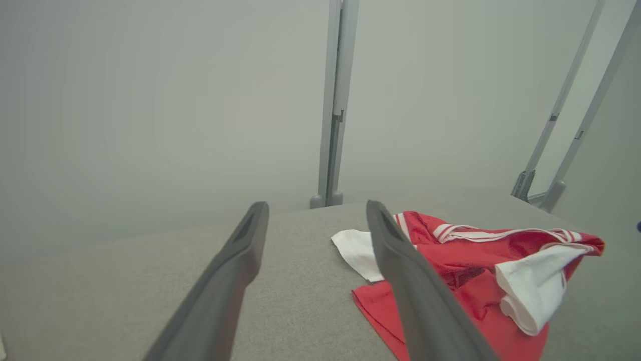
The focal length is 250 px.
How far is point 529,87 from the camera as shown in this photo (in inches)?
35.19

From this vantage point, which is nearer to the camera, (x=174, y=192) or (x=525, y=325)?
(x=525, y=325)

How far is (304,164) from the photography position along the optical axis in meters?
0.723

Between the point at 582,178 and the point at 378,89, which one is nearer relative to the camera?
the point at 378,89

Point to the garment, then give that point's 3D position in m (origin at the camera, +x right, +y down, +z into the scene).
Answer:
(471,260), at (0.174, 0.080, 0.279)

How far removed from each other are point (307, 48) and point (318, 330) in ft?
1.935

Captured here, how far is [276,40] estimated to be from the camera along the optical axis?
1.814ft

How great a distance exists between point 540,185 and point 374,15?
1.133 metres

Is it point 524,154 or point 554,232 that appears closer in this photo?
point 554,232

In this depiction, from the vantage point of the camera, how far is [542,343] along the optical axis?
0.239 meters

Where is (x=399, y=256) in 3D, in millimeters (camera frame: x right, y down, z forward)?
(24, 20, 75)

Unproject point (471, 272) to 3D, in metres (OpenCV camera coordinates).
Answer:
(0.174, 0.093, 0.278)

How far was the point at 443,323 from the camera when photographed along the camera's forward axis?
5.7cm

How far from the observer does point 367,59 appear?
0.649 meters

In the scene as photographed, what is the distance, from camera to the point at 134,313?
0.846ft

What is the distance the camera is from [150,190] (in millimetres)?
596

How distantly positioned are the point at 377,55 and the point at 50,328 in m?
0.788

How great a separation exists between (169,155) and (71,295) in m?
0.372
